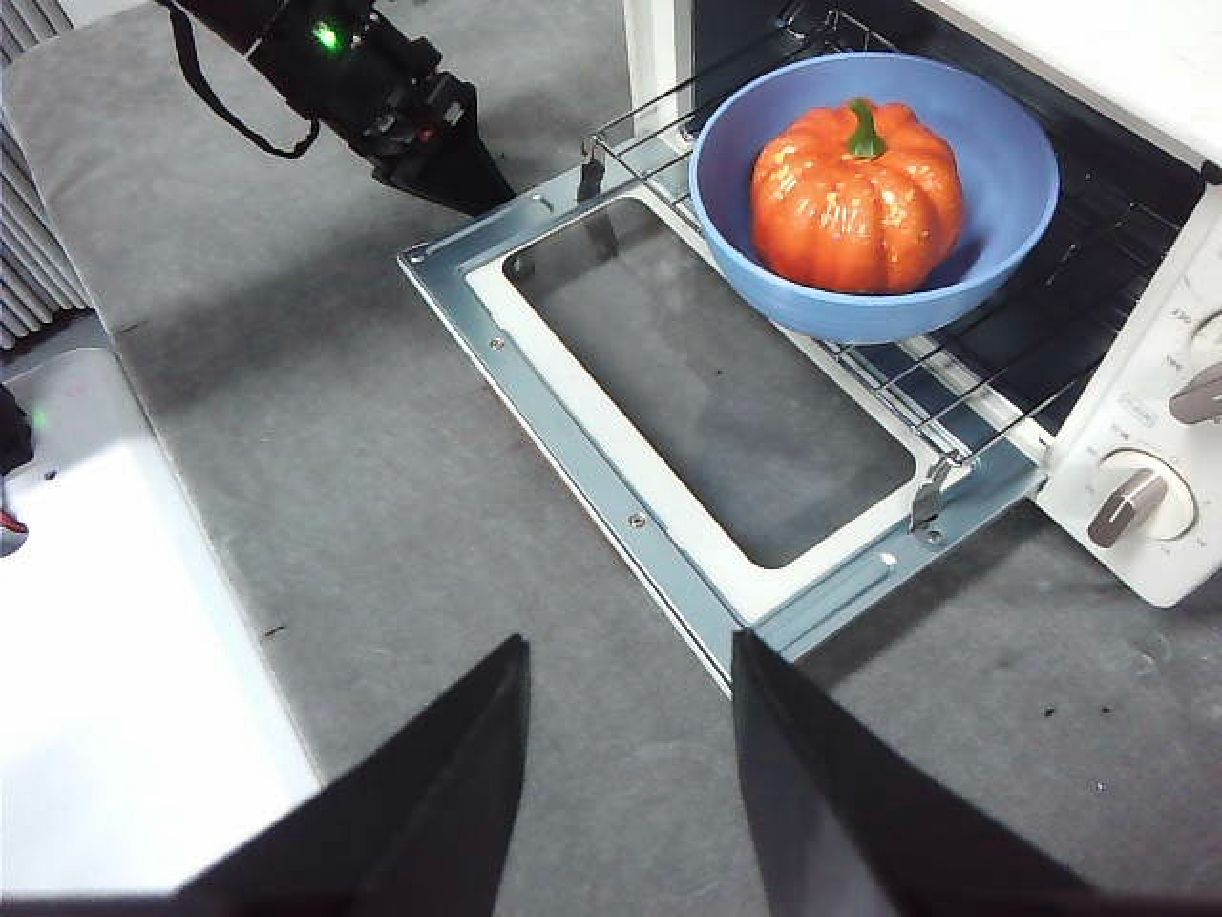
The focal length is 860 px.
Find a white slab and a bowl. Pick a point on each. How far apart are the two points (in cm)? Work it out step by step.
White slab: at (134, 633), depth ≈ 39.6 cm
Bowl: at (993, 155), depth ≈ 34.9 cm
Offset in the image plane ≈ 42.4 cm
Depth offset = 39.6 - 34.9 = 4.7 cm
Straight-line distance = √(offset in the image plane² + depth offset²) = √(42.4² + 4.7²) = 42.7 cm
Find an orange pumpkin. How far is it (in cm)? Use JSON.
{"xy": [858, 197], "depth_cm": 31.6}
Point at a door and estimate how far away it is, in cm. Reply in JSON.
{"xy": [669, 423], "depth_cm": 43.9}
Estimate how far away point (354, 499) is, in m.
0.426
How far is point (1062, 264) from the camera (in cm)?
43.1
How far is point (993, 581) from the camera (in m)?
0.380
